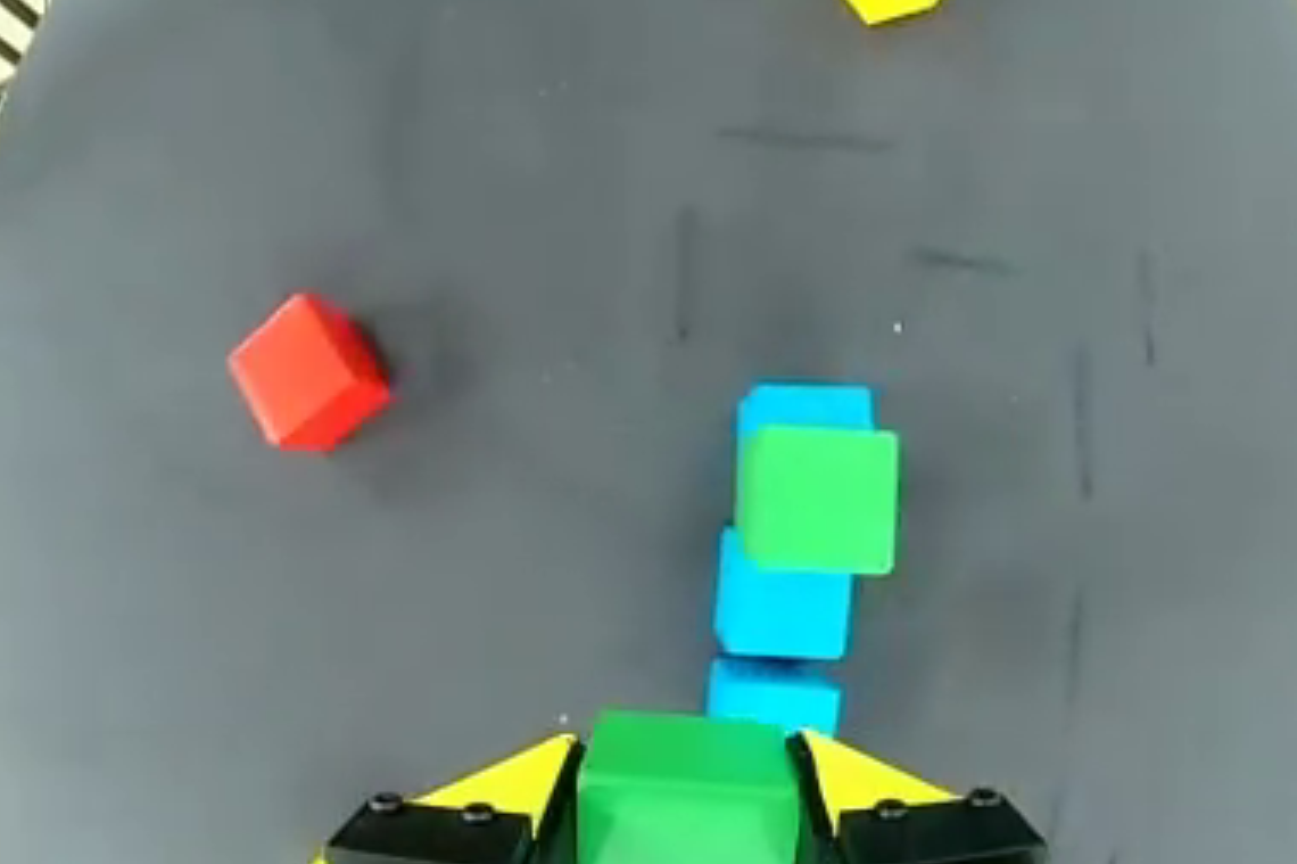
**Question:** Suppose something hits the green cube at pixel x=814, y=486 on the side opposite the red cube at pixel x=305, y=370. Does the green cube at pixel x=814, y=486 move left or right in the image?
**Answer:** Left

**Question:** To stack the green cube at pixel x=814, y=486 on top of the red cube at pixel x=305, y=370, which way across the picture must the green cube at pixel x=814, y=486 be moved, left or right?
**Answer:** Left

